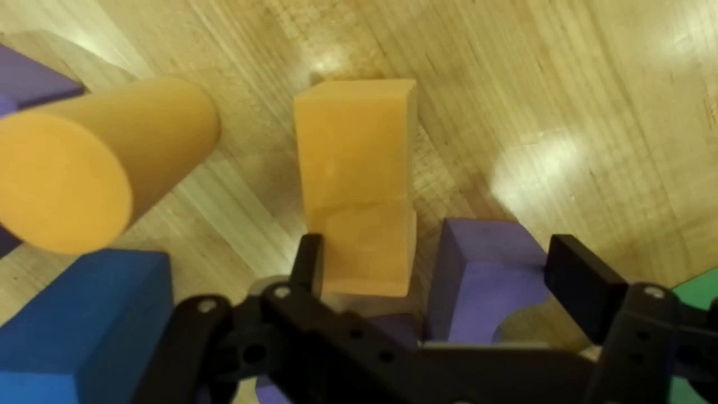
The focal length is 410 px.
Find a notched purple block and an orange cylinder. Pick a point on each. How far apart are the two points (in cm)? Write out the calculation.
Notched purple block: pixel (487, 282), depth ≈ 16.4 cm
Orange cylinder: pixel (101, 149), depth ≈ 10.0 cm
Difference in the image plane ≈ 12.2 cm
Depth difference = 16.4 − 10.0 = 6.4 cm
Total distance = √(difference in the image plane² + depth difference²) = √(12.2² + 6.4²) = 13.8 cm
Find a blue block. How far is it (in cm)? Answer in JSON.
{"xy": [81, 337], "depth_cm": 14.1}
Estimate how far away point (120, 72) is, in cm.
16.7
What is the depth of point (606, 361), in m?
0.08
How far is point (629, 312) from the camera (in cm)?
9.8
